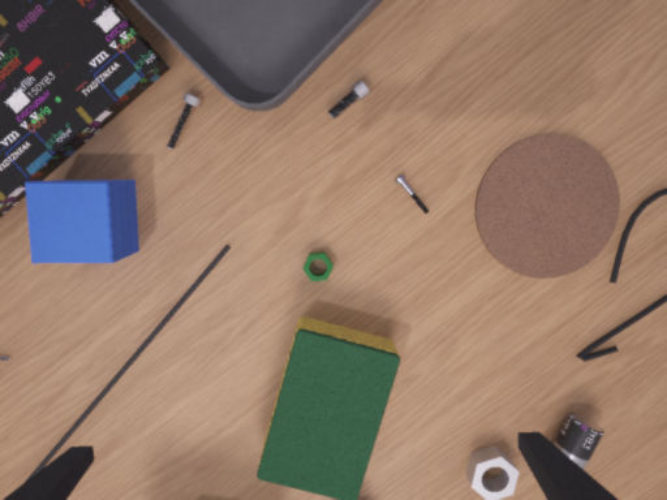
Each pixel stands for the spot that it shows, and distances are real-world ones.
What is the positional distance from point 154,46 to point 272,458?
295mm

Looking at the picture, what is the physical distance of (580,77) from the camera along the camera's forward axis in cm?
37.9

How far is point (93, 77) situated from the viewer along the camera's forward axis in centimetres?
35.0

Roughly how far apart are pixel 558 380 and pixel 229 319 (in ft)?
0.824

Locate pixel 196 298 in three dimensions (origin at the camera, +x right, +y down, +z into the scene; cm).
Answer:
(-10.1, 3.6, 39.8)

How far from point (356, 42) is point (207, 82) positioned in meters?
0.106

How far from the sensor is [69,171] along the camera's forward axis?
0.383 metres

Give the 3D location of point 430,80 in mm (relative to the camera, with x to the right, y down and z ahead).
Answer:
(67, -118, 377)

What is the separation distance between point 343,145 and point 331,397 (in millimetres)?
175

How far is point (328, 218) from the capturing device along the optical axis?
39.1 cm

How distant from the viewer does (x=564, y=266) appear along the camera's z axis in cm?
39.4

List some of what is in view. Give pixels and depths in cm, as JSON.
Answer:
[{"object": "bolt", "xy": [411, 192], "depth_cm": 38.3}, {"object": "coaster", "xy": [547, 206], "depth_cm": 38.8}, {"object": "sponge", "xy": [328, 409], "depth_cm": 37.2}, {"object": "cube", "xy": [82, 220], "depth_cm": 33.7}, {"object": "nut", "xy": [312, 274], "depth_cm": 38.6}]

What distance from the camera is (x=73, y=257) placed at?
0.341m

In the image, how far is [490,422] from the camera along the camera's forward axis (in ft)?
1.364

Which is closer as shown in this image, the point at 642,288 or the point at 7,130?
the point at 7,130

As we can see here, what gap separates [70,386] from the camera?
406 mm

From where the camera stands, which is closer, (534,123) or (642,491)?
(534,123)

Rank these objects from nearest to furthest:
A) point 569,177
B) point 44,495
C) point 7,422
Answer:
1. point 44,495
2. point 569,177
3. point 7,422
